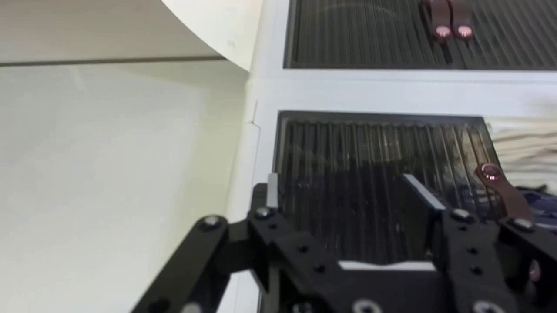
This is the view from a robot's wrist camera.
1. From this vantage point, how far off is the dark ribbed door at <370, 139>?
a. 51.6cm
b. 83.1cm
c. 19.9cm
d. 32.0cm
d.
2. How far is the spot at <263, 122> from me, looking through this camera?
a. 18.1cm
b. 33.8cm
b.
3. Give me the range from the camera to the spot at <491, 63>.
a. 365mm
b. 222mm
a.
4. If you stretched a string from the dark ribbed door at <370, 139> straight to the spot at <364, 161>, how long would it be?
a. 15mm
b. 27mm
b.
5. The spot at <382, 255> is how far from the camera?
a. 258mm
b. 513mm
a.
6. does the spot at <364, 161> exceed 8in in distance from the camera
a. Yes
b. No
a.
